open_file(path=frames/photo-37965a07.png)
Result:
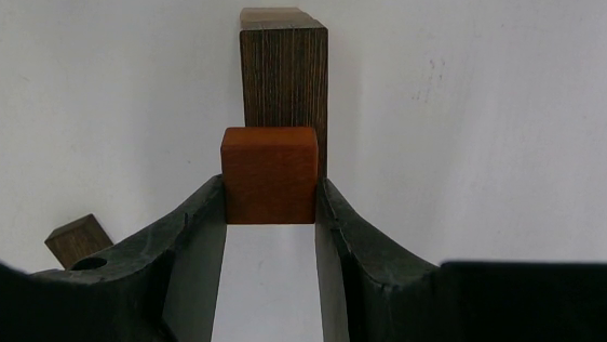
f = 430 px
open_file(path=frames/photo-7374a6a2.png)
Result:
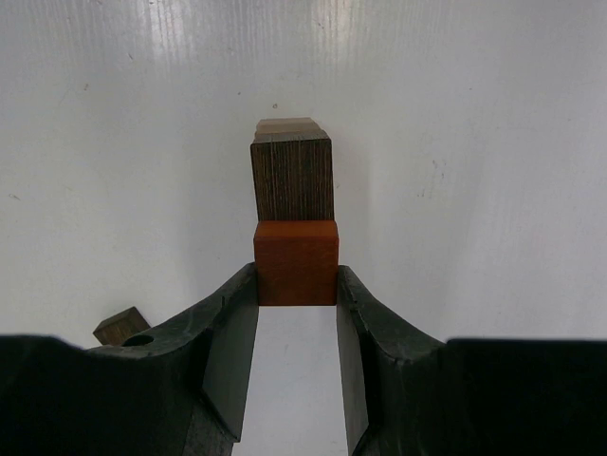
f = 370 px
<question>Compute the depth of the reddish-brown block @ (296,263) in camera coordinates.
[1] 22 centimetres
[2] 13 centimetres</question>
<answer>2</answer>
